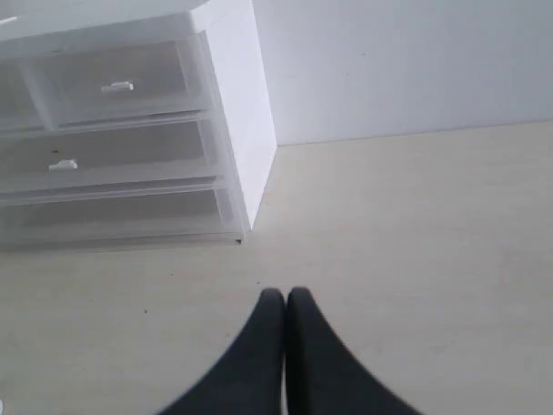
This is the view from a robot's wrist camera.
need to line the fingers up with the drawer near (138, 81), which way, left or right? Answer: Left.
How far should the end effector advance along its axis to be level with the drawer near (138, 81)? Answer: 33.3 centimetres.
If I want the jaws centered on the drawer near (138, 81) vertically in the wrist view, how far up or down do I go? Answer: 2.9 centimetres up.
